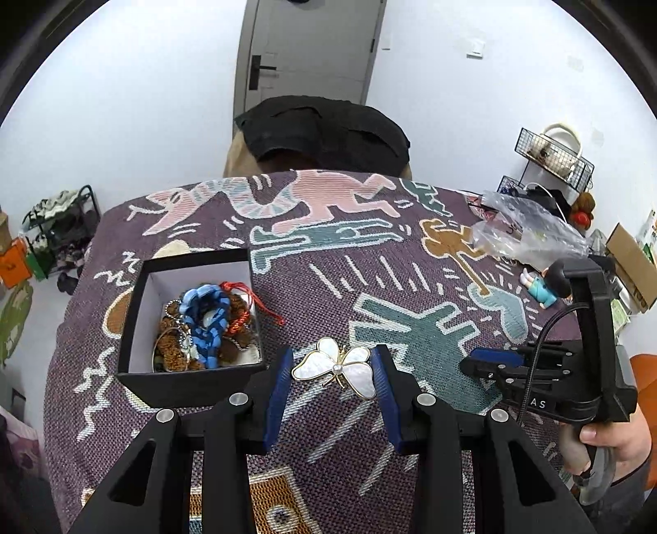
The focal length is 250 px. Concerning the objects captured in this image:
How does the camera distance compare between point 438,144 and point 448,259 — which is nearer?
point 448,259

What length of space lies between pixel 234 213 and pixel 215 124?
130.6cm

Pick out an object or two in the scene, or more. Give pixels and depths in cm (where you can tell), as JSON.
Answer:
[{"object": "white mother-of-pearl butterfly brooch", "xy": [338, 367]}, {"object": "black box", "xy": [136, 300], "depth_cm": 15.9}, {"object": "wire rack", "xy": [554, 160]}, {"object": "crumpled clear plastic bag", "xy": [522, 230]}]

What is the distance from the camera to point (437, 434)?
60mm

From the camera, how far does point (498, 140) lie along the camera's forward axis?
0.72 meters

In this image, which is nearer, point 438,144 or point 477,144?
point 477,144

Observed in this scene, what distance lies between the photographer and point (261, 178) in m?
0.39

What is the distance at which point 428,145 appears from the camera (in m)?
1.08

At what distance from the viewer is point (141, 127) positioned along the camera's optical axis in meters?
0.94

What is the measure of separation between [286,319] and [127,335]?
0.476ft

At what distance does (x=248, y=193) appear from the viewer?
38.4 cm

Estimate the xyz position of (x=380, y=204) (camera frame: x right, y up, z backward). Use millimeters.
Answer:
(92, 150, -446)

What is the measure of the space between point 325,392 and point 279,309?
9.3 cm

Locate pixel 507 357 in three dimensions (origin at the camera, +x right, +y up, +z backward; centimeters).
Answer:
(17.0, -6.9, -19.2)

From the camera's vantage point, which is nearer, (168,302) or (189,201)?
(168,302)

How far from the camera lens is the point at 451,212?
1.610 feet

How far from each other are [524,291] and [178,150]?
173.0cm

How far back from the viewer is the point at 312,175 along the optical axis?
41.3 cm
